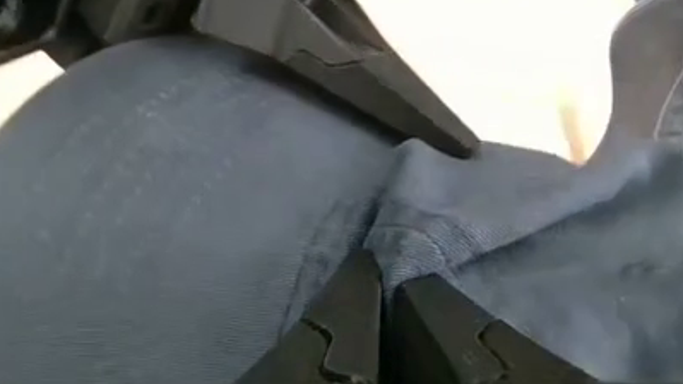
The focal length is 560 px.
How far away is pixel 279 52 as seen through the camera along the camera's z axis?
142 mm

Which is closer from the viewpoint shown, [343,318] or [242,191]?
[343,318]

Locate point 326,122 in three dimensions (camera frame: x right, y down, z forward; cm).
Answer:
(-0.4, -1.8, 14.1)

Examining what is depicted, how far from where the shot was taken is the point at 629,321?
4.70 inches

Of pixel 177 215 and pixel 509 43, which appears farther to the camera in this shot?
pixel 509 43

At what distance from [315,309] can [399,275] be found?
19 mm

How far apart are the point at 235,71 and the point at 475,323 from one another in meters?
0.099

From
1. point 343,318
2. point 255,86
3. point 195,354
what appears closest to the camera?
point 343,318

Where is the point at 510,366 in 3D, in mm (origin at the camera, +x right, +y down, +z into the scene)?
(19, 20, 63)

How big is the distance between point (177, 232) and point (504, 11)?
1.489 feet

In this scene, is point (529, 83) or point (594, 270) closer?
point (594, 270)

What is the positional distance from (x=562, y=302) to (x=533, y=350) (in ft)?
0.187

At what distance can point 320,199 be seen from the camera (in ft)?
0.399

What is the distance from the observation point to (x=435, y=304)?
8.0 centimetres

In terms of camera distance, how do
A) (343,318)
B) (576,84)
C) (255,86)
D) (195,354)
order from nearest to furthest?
(343,318) → (195,354) → (255,86) → (576,84)

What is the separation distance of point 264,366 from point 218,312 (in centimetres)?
4.6

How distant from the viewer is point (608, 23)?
480 mm

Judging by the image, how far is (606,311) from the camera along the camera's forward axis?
119 millimetres

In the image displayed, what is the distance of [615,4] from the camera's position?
19.10 inches

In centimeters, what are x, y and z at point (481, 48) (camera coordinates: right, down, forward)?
(12.3, -12.5, 48.3)

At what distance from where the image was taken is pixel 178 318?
0.106 meters

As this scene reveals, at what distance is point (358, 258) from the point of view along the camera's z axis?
10.1 cm

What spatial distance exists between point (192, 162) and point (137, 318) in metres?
0.035
